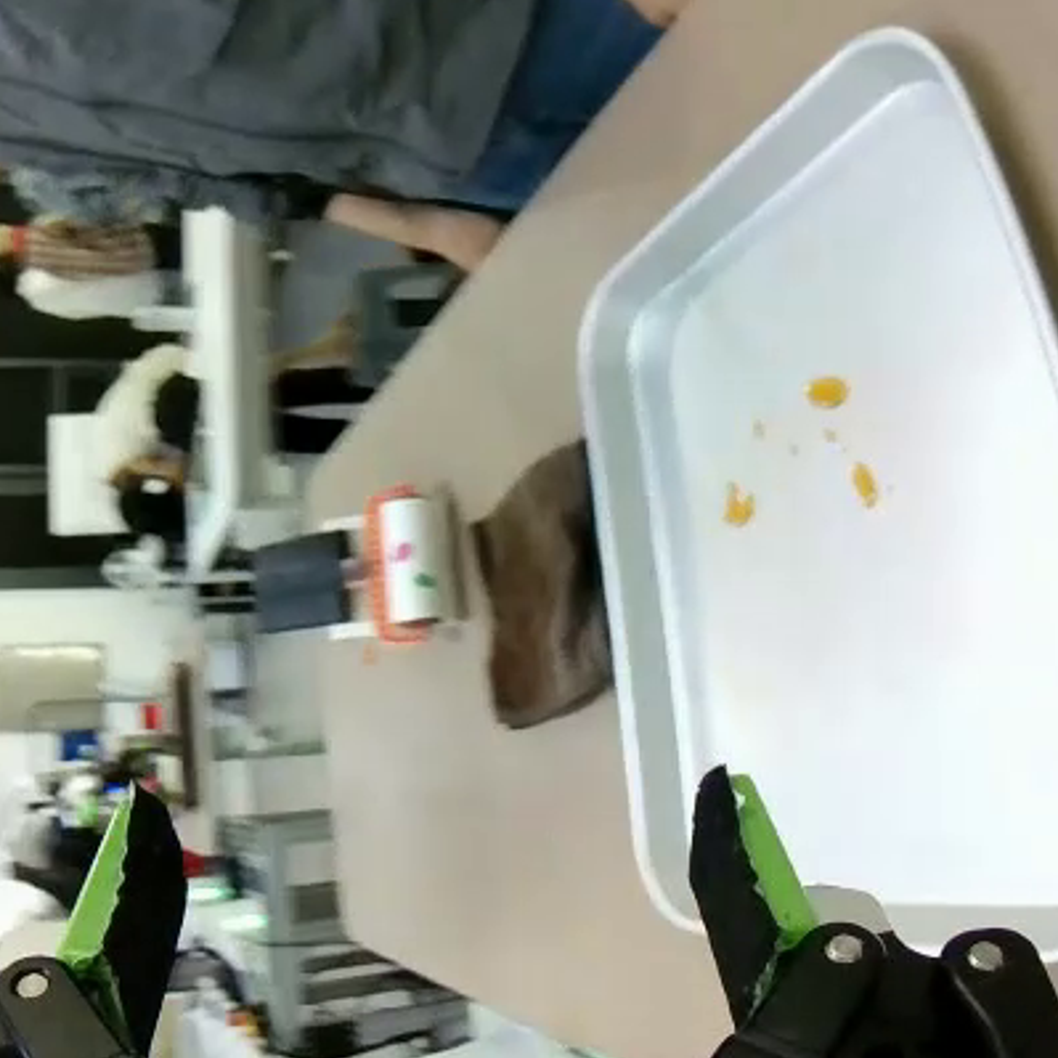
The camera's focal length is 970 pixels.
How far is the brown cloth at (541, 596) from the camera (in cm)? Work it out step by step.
Physical span: about 16.2 cm
Edges: (526, 474), (556, 713)
Span in the image = sqrt((556 - 526)^2 + (713 - 474)^2) = 241 px
Distance from the camera = focal length * physical span / span in the image = 970 * 16.2 / 241 = 65.2 cm
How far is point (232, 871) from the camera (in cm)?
261.3
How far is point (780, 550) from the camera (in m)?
0.430
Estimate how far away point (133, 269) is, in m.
4.901
